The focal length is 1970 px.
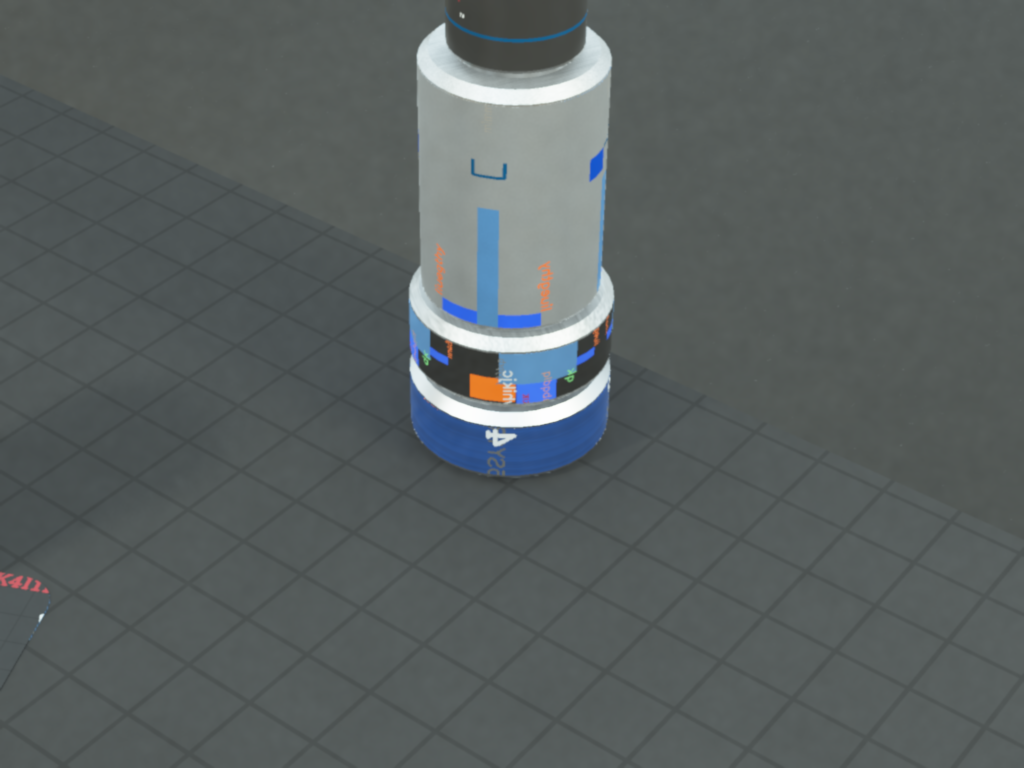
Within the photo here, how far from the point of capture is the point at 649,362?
7.389 ft

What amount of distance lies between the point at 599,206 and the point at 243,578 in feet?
0.665

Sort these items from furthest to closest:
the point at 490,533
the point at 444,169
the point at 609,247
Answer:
the point at 609,247 > the point at 490,533 > the point at 444,169

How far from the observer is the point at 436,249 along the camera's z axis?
77.7cm

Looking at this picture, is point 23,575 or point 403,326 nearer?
point 23,575

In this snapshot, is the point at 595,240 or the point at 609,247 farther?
the point at 609,247

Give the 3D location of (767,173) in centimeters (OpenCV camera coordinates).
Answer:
(33.5, -27.6, 258.1)

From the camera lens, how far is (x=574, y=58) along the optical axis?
0.731m

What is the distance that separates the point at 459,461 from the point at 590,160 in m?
0.146

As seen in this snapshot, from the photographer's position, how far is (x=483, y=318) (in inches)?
30.75

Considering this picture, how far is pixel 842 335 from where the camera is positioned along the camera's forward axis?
7.540 ft

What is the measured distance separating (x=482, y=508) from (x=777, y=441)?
134 millimetres

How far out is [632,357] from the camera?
2.259 m

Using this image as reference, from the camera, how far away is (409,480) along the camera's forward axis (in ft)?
2.700

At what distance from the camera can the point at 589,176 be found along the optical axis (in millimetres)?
756

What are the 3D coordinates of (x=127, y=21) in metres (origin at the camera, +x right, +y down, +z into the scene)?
(-0.565, -0.533, 2.894)

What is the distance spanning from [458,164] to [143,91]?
6.801 ft

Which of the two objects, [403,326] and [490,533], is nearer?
[490,533]

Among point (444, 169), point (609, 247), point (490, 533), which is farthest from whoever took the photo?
point (609, 247)

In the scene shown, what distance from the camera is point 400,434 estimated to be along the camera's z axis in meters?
0.847

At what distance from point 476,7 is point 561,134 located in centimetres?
5.8

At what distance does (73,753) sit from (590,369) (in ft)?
0.842

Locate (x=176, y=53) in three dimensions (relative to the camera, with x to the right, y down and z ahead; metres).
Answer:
(-0.480, -0.473, 2.819)
